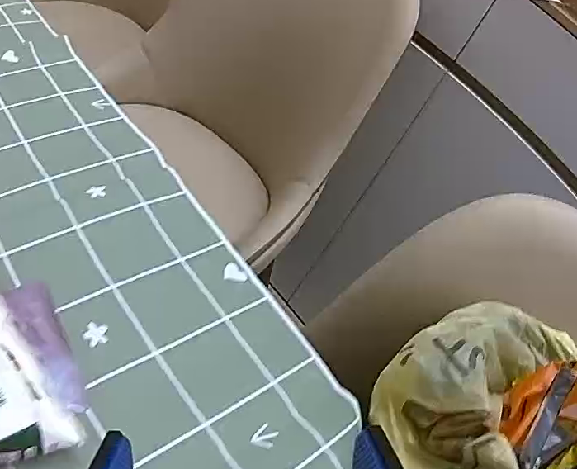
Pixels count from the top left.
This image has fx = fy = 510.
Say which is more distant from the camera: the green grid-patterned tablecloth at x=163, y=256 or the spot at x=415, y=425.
The green grid-patterned tablecloth at x=163, y=256.

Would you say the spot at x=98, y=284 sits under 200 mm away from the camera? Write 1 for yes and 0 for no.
0

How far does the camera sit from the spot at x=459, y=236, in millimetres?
370 mm.

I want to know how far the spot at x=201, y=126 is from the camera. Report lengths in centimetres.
98.2 cm.

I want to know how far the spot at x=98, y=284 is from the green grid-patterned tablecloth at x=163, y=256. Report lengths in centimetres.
4.8 cm.

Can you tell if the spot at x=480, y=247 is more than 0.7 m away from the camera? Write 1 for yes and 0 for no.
0

